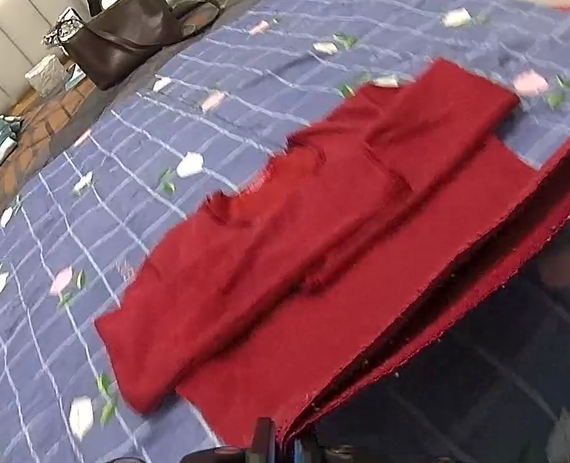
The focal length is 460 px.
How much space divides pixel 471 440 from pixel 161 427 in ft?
0.906

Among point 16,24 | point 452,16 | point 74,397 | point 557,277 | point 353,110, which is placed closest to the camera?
point 557,277

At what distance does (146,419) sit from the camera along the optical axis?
1.323 feet

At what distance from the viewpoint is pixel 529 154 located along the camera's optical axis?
404 mm

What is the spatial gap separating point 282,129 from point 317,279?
28.4 cm

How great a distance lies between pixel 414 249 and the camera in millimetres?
381

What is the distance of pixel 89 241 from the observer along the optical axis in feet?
2.160

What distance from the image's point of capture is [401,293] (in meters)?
0.358

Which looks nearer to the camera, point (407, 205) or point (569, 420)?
point (569, 420)

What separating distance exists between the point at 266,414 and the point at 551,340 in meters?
0.232

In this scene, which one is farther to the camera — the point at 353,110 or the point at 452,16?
the point at 452,16

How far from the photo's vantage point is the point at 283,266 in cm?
43.2

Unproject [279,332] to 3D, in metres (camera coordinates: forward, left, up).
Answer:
(0.392, 0.005, -0.087)

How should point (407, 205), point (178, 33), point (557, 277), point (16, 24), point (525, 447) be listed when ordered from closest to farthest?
point (525, 447), point (557, 277), point (407, 205), point (178, 33), point (16, 24)

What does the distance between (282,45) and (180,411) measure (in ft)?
2.132

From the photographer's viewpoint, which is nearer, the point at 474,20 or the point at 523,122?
the point at 523,122

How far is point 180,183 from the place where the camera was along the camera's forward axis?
0.644 meters

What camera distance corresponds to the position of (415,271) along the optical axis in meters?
0.367

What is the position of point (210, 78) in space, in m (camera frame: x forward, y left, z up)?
(0.821, 0.135, 0.288)

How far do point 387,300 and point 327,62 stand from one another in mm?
461

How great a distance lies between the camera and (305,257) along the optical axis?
422 millimetres

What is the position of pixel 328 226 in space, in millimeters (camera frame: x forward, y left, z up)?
(441, -41, 5)

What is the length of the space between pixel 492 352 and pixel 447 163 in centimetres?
19.4
